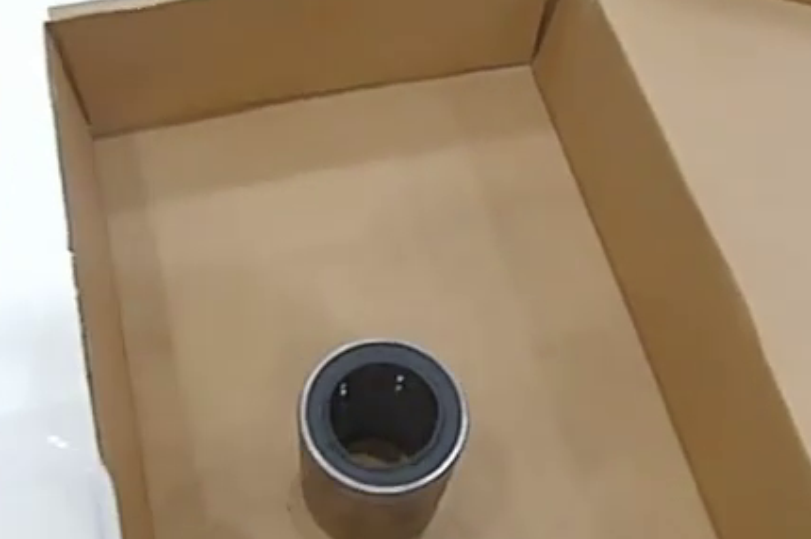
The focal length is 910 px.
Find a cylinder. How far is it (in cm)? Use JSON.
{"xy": [378, 409], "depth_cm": 30.0}
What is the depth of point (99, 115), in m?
0.379
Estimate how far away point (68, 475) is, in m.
0.235
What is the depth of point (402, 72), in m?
0.402
